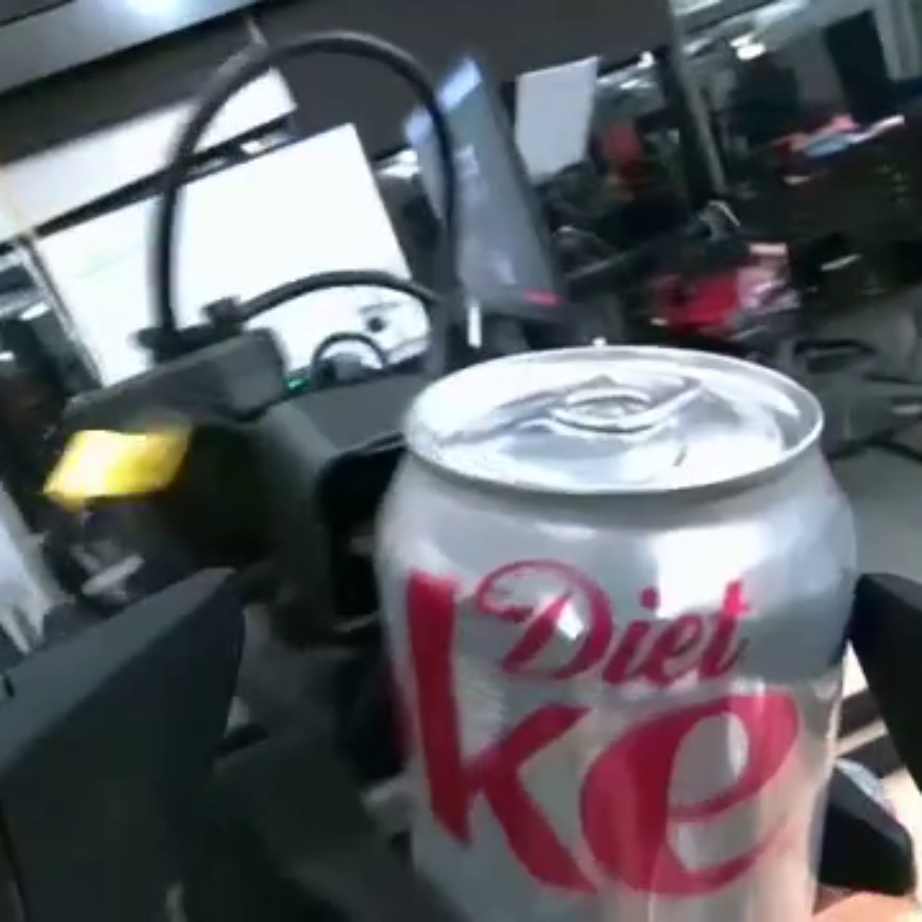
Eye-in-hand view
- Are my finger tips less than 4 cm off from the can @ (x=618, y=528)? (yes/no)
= yes
